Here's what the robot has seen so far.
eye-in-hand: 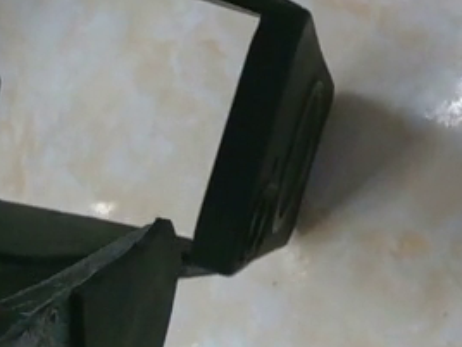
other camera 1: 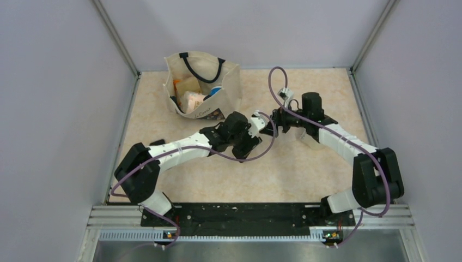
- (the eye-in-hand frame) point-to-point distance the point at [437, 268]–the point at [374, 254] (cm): 3
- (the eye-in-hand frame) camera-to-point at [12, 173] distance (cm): 49
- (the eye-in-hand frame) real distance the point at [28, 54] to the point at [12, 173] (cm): 8
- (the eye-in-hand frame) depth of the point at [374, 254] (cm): 31
